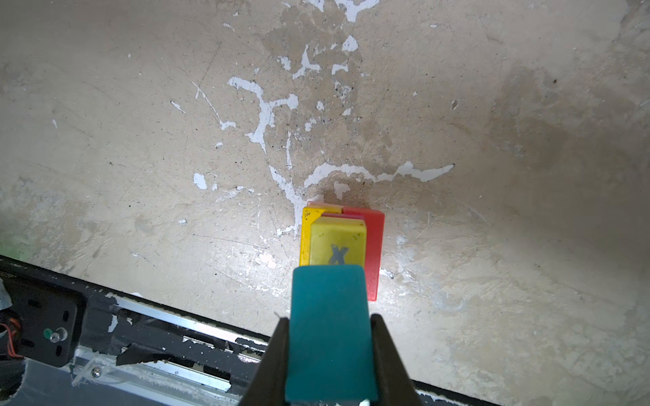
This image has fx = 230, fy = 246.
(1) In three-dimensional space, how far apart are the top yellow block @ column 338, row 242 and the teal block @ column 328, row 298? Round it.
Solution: Approximately 4 centimetres.
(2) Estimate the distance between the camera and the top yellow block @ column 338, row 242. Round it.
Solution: Approximately 12 centimetres.
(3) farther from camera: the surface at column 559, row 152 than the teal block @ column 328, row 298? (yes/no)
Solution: Yes.
